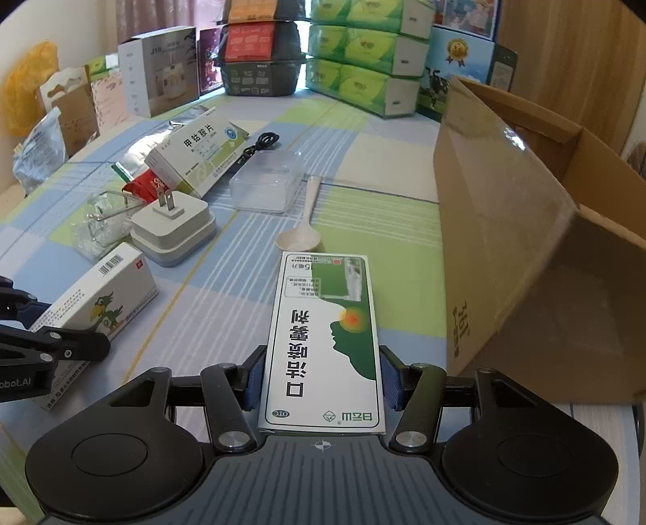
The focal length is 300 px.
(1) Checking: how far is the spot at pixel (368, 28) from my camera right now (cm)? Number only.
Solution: 40.3
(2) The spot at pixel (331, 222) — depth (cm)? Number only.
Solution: 27.1
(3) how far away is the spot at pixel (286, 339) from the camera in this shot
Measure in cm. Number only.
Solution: 13.1
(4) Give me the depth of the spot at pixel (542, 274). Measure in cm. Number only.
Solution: 8.9
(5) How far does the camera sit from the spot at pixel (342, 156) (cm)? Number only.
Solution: 36.6
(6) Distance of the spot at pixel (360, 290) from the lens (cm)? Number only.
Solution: 15.3
